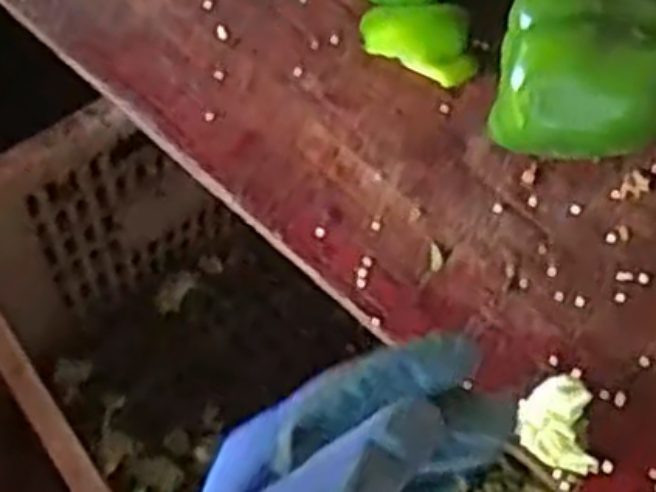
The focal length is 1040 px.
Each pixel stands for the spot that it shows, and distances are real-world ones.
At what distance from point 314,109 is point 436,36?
8.3 cm

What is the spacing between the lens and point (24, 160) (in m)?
0.640

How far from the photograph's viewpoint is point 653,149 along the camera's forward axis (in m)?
0.589

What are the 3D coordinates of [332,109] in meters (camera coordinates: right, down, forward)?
(0.002, -0.078, 0.596)

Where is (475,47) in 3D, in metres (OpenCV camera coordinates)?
(0.085, -0.115, 0.608)

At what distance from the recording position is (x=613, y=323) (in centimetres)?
54.3

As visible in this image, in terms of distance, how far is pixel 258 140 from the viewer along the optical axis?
0.585 meters

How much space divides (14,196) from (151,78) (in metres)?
0.129

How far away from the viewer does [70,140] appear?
0.653 m

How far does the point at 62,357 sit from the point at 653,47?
0.536 meters

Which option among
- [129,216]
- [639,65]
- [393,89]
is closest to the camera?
[639,65]

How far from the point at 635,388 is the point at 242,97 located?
0.872ft

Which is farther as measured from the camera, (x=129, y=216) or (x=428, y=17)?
(x=129, y=216)

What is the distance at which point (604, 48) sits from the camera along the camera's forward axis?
52.0cm

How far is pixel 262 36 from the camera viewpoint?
24.18 inches

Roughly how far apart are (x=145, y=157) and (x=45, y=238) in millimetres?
89

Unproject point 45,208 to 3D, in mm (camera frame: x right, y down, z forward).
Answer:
(-190, -25, 696)

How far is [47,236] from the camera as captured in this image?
72.2cm

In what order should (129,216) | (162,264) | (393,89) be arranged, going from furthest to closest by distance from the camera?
(162,264) → (129,216) → (393,89)

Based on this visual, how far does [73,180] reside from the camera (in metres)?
0.695

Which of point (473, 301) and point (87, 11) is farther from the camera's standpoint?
point (87, 11)

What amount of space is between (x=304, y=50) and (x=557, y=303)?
0.207m

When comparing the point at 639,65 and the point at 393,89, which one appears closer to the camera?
the point at 639,65
